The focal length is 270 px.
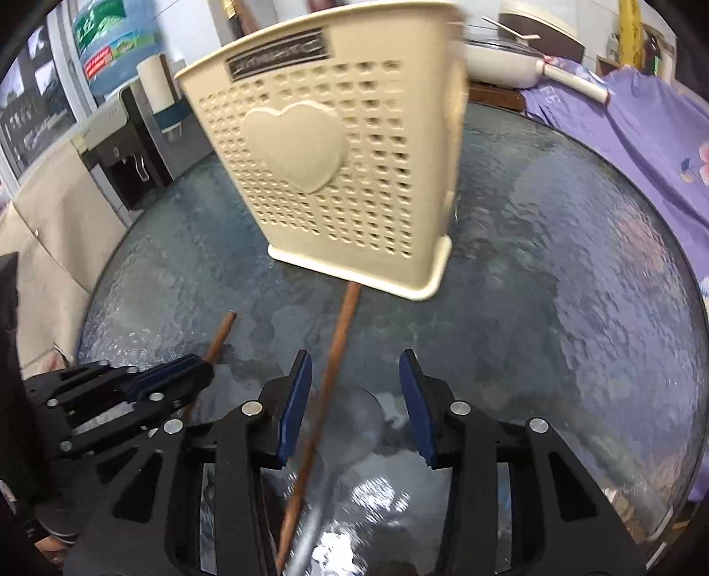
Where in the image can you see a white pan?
(505, 62)

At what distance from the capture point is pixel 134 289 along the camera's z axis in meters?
0.223

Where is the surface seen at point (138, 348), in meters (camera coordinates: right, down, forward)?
(-0.187, 0.055, 0.177)

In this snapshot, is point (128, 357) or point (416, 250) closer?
point (416, 250)

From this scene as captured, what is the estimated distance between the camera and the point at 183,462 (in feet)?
0.166

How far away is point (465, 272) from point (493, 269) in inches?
0.86

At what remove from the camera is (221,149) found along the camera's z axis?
0.432 feet

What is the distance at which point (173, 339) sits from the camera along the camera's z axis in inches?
6.99

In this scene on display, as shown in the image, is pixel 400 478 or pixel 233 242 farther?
pixel 233 242

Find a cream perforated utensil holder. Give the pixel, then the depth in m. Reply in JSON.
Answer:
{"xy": [337, 177], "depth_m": 0.117}

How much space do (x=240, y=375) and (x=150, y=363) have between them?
94mm

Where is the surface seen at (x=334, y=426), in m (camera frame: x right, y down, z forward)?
(-0.010, 0.074, 0.129)

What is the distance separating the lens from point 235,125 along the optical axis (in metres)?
0.109

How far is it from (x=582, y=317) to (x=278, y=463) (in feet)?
0.632

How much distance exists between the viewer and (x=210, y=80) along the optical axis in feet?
0.289

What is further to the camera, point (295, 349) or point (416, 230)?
point (295, 349)

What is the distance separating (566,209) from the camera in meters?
0.197

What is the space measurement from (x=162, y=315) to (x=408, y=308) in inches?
7.99

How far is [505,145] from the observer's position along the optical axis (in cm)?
28.2

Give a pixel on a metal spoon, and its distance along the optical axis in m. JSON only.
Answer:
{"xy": [359, 426], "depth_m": 0.127}
